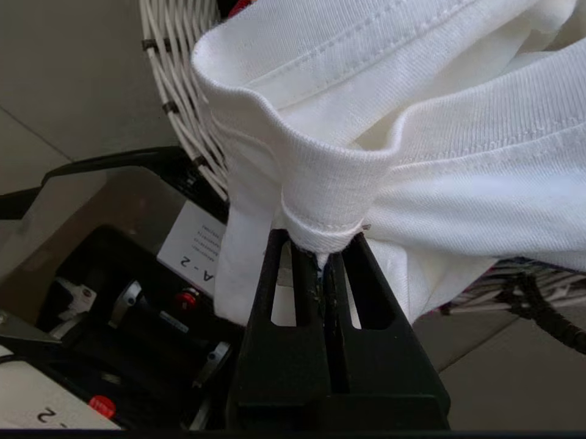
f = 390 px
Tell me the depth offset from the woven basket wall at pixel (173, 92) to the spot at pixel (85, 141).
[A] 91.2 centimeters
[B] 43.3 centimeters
[B]
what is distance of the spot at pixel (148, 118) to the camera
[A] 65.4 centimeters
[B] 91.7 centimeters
[A]
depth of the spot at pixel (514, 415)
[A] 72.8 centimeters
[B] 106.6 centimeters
[A]
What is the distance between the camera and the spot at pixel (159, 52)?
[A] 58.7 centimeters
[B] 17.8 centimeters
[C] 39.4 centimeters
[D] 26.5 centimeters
[D]
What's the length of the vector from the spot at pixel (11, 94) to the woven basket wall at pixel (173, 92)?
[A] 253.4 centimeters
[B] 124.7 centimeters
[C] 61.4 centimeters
[C]
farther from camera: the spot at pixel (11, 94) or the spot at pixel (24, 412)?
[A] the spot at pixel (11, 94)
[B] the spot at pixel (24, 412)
[A]
